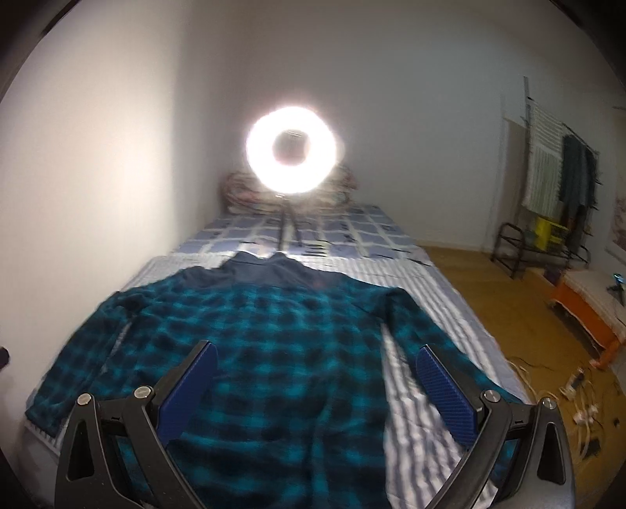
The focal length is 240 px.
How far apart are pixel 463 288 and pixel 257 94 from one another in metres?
2.01

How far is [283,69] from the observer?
4.491 ft

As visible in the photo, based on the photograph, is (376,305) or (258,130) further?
(258,130)

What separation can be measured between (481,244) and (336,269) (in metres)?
2.03

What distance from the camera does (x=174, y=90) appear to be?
0.66m

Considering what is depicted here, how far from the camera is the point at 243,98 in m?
1.38

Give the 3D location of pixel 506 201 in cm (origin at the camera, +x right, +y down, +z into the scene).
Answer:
(192.4, -66.9, 174.6)

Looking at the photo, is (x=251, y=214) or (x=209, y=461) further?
(x=251, y=214)

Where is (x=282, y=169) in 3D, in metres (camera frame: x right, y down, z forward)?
(-0.106, -0.355, 0.808)

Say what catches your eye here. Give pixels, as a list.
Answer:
- clothes rack (548, 188)
- orange bench (587, 313)

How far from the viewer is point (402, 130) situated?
1.57 m

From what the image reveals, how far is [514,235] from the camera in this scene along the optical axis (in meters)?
1.64

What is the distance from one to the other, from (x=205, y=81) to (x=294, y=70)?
87.4cm

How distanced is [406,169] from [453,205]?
563mm

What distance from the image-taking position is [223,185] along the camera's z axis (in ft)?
4.34

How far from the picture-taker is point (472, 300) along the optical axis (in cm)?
120.3

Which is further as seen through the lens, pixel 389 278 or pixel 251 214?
pixel 251 214

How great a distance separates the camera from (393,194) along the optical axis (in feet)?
5.92
